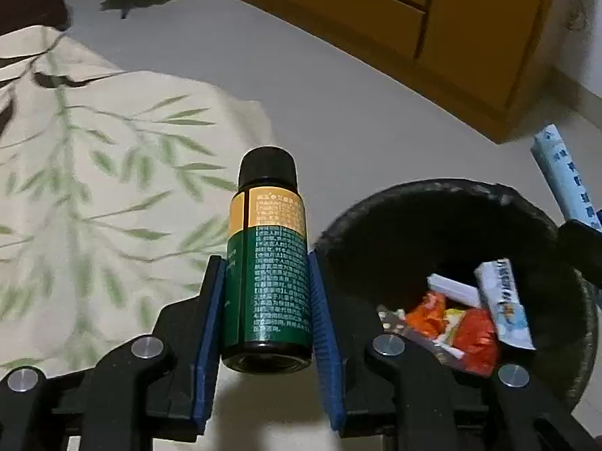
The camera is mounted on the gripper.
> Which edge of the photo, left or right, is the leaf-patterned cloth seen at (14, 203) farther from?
right
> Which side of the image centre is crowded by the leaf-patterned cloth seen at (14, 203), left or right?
left
